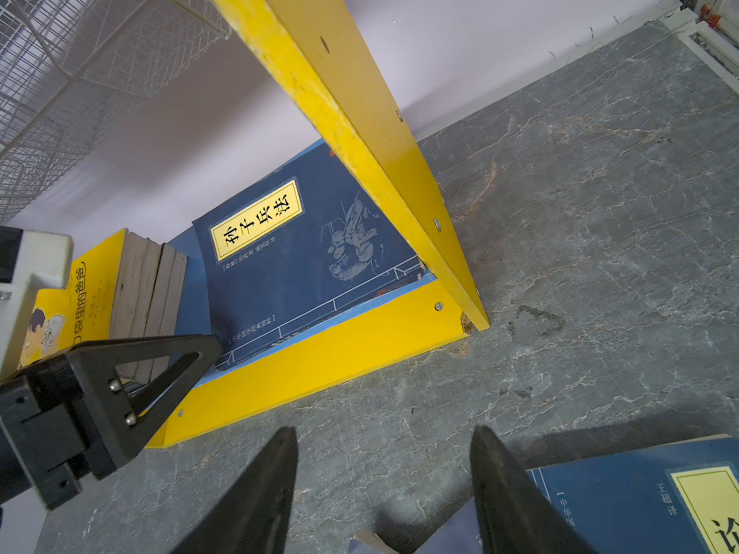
Tell me the distance between the camera and point (594,382). [mm] No need to be exact. Leave out the unit.
257
What is the true 3D distance from the navy book at (299,259) to point (664,204), in mm? No need to be exact. Leave out the unit.
332
Which is further off, point (463,420) or the navy book at (299,259)?
point (463,420)
